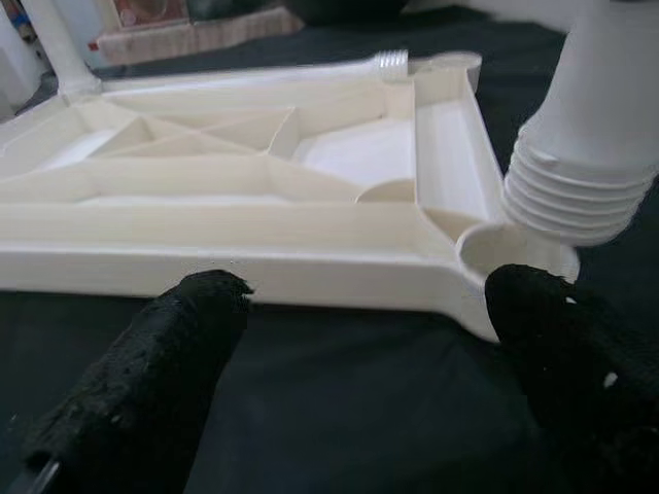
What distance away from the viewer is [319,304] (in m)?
0.214

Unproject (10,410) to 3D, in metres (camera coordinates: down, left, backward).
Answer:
(0.076, 0.150, -0.193)

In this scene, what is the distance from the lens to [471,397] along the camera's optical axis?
17.0 centimetres

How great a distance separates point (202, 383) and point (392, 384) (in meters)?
0.119

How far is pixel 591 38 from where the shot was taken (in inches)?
5.07

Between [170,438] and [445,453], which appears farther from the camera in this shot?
[445,453]

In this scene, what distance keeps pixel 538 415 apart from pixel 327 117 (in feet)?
1.069

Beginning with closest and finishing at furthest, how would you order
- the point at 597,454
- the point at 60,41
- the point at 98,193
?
the point at 597,454 < the point at 98,193 < the point at 60,41

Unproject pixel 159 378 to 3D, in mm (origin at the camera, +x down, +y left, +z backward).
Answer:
(20, 27, -64)

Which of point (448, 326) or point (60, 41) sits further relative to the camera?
point (60, 41)

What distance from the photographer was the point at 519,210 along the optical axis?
0.162 metres

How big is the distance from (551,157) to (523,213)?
0.081ft

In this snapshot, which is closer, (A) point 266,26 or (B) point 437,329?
(B) point 437,329

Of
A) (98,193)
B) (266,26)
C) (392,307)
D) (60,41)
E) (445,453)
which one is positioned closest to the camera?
(445,453)

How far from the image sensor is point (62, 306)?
9.35 inches

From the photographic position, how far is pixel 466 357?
184mm

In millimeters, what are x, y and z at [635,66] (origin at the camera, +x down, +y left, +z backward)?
(-54, -90, -124)

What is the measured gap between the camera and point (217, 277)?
9.6 cm

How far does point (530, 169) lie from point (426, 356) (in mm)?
90

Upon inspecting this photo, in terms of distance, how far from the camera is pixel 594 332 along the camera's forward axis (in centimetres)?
6.6

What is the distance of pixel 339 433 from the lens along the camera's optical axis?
0.166m

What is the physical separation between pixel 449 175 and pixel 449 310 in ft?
0.386
